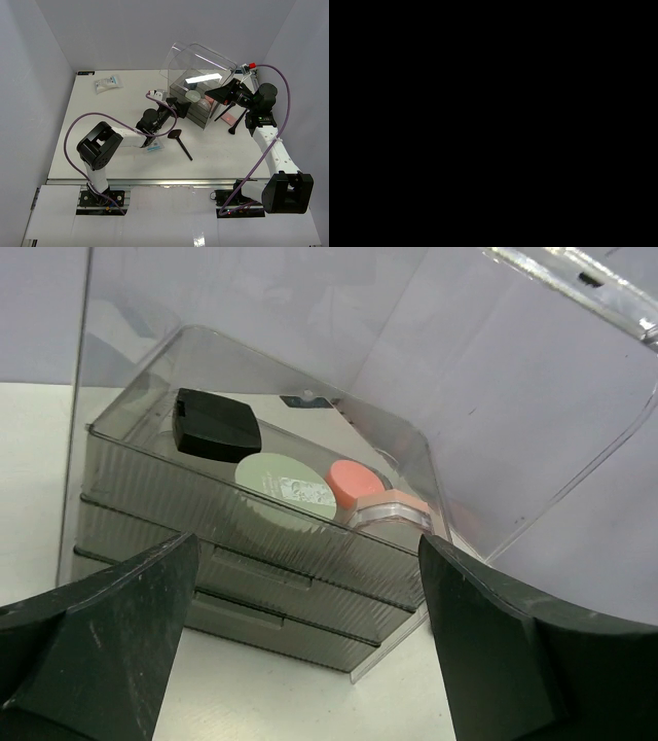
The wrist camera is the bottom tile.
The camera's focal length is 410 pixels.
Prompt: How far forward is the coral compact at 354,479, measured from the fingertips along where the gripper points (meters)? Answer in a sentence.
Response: Ignoring sideways offset, the coral compact at 354,479 is ahead of the fingertips along the tool axis by 0.154 meters.

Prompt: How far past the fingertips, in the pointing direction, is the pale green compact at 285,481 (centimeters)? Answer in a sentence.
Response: Depth-wise, along the approach, the pale green compact at 285,481 lies in front of the fingers by 10.9 centimeters.

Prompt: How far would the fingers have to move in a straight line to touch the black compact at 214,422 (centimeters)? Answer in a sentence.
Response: The distance from the fingertips to the black compact at 214,422 is 20.3 centimeters.

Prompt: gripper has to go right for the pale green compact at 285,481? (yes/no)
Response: no

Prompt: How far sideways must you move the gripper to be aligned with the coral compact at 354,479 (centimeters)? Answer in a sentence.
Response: The left/right displacement of the coral compact at 354,479 relative to the tool tip is 3.4 centimeters right.

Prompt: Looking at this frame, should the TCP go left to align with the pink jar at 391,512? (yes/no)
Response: no

